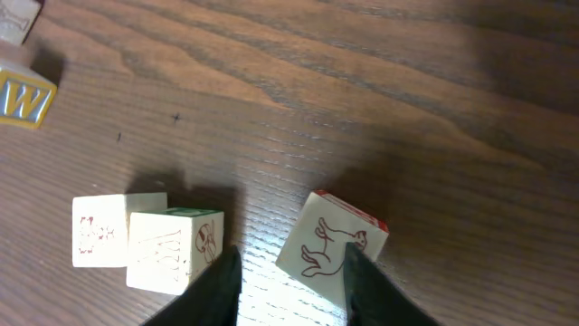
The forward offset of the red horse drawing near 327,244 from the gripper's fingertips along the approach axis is 12 mm.
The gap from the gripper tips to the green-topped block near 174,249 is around 49 mm.
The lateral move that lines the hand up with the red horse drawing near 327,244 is 15 mm right.
